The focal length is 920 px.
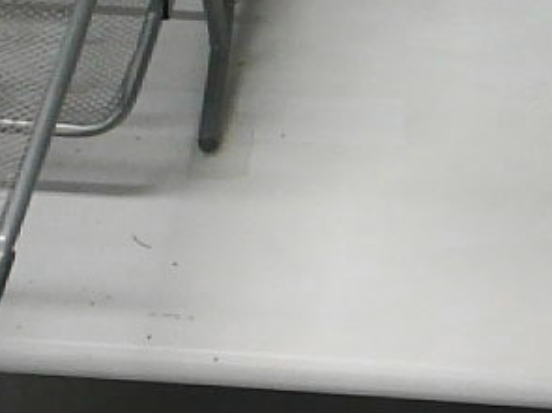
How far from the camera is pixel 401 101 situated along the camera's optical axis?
468 millimetres

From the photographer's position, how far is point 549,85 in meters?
0.463

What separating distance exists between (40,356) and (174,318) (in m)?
0.060

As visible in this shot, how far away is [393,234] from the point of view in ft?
1.397

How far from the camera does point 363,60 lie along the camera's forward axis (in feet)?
1.592

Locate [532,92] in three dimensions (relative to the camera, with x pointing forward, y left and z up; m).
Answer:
(0.462, -0.130, 0.058)

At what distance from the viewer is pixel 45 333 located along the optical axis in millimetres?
420

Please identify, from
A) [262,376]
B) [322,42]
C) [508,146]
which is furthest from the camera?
[322,42]

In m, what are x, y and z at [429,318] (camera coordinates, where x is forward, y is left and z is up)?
(0.400, -0.068, -0.049)

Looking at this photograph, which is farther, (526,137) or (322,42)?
(322,42)

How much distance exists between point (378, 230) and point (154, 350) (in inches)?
4.53

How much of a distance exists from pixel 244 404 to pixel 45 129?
0.653 m

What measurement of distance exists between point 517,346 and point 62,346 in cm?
19.9

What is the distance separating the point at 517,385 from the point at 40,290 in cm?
21.8

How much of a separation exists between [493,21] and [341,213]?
144 mm

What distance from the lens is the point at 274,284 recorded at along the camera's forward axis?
419 millimetres

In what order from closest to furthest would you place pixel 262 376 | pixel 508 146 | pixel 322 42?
pixel 262 376 < pixel 508 146 < pixel 322 42

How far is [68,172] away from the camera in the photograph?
18.39 inches

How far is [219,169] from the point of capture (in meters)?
0.458

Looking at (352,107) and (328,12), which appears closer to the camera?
(352,107)

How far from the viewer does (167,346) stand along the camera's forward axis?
0.409 m

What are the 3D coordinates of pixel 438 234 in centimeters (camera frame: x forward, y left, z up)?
(42.3, -7.5, -1.3)

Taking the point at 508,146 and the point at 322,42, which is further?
the point at 322,42
